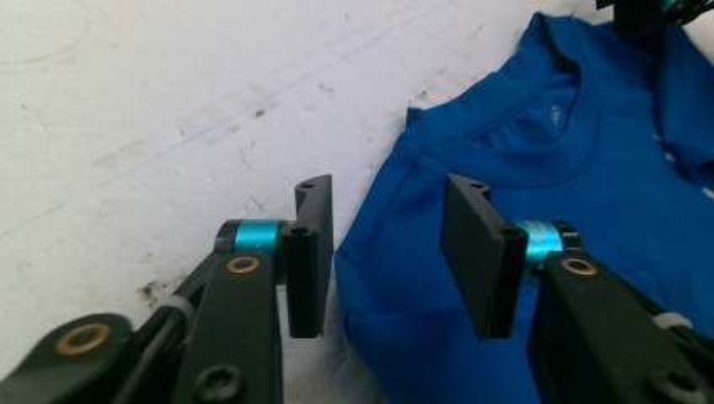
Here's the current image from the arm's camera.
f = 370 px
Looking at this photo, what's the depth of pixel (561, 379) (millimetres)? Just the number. 63
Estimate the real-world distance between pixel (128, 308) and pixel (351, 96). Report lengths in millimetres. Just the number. 115
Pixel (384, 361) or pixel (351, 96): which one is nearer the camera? pixel (384, 361)
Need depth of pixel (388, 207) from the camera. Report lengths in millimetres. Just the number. 132
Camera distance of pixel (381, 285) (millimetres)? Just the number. 119
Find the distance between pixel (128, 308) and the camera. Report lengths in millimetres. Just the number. 101
